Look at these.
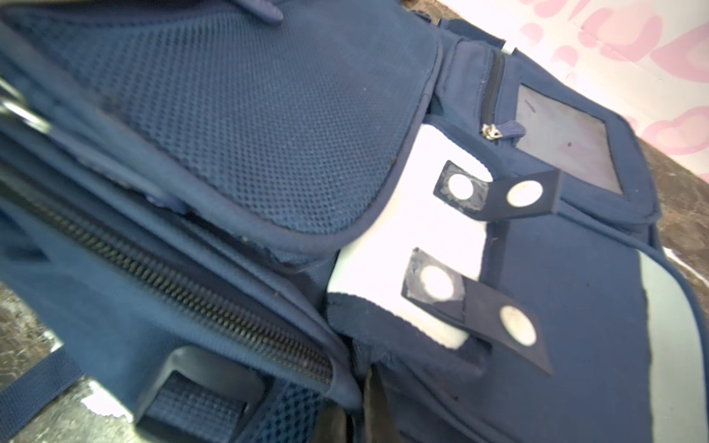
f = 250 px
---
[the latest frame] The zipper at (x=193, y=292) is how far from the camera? Approx. 65 mm.
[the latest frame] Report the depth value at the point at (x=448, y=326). Approx. 95 mm.
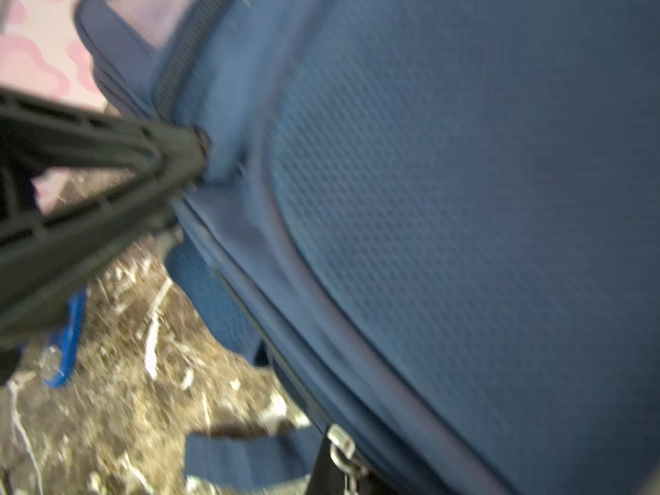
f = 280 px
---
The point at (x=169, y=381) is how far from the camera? Approx. 229 mm.
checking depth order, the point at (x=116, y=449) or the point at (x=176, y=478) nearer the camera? The point at (x=176, y=478).
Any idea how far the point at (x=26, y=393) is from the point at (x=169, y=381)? Approx. 209 mm.
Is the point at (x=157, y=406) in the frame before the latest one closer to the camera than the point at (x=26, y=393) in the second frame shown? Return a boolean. True
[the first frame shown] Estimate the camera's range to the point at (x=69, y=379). Approx. 141 mm.
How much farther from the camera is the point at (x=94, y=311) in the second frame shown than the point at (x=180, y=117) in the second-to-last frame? 233 mm.
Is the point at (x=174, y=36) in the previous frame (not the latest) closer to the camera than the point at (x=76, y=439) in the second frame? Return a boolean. True
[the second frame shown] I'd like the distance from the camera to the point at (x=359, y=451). Approx. 71 mm.
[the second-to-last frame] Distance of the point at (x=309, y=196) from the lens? Approx. 76 mm.
